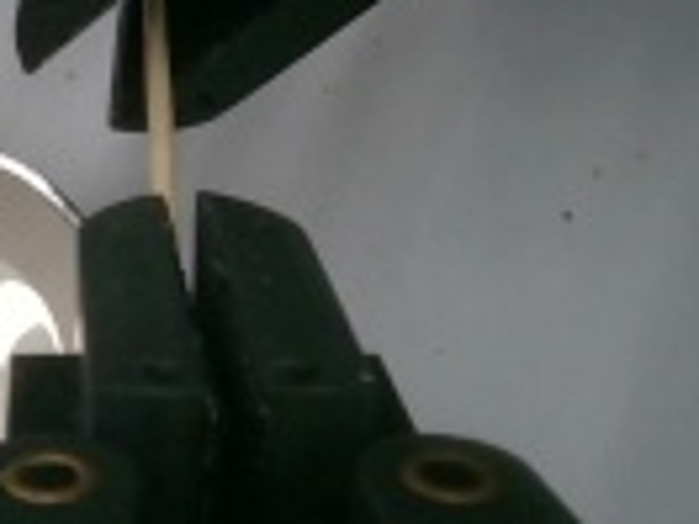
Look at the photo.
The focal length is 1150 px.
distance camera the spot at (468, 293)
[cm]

17.5 centimetres.

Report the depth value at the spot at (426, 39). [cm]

18.9 centimetres.

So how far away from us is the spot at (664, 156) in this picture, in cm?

18.9 centimetres.

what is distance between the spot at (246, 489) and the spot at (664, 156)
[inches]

5.0 inches.

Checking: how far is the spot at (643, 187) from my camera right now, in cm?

18.6 centimetres.

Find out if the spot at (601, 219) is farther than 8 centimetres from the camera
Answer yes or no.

Yes.

